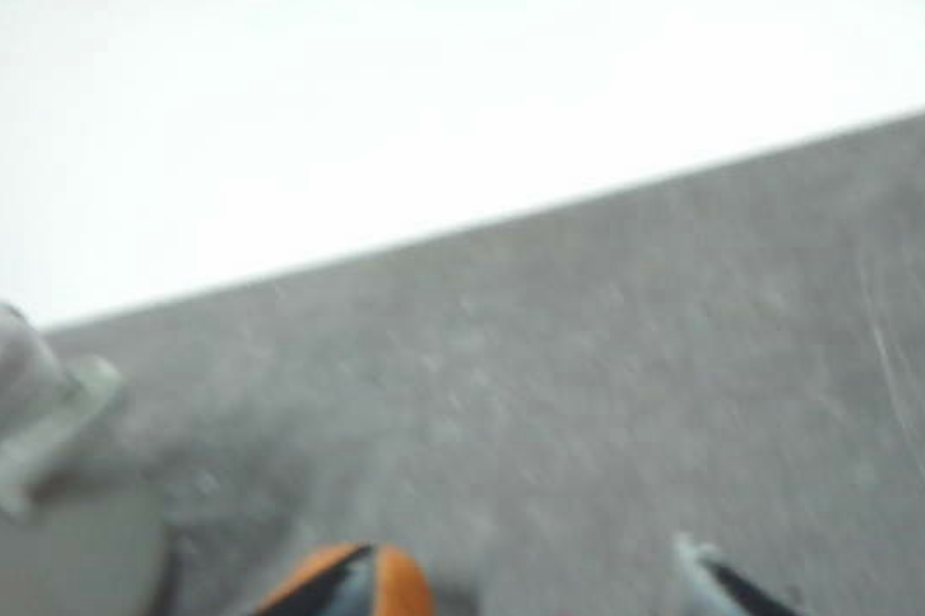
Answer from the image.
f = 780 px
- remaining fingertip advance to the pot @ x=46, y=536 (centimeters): 14.8
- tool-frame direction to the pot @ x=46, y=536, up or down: down
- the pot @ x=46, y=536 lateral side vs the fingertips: left
